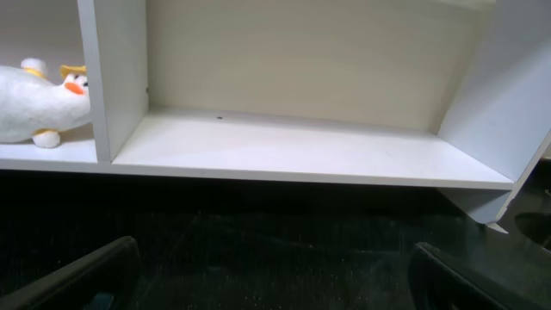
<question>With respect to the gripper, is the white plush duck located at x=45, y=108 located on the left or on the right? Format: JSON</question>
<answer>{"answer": "left"}</answer>
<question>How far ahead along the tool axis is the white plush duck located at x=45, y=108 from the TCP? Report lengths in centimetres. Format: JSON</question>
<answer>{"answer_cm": 21}</answer>
